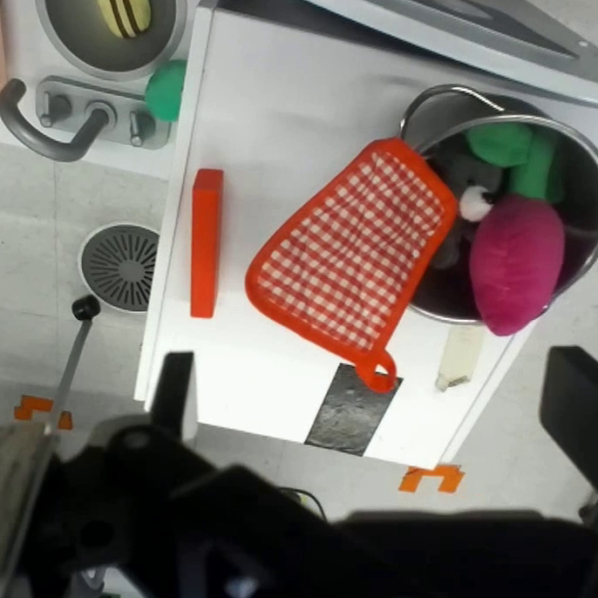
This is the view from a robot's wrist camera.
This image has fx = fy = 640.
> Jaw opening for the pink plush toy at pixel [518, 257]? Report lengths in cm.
My estimate is 4.4 centimetres.
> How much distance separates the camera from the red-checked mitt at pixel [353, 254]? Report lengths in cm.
I'd say 33.1 centimetres.
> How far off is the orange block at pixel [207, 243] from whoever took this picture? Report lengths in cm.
Roughly 37.8 centimetres.
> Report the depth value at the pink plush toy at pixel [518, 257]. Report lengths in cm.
32.2 centimetres from the camera.
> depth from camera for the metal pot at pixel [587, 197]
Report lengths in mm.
Its depth is about 335 millimetres.
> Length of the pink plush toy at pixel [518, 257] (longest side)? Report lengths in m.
It's 0.074 metres long.
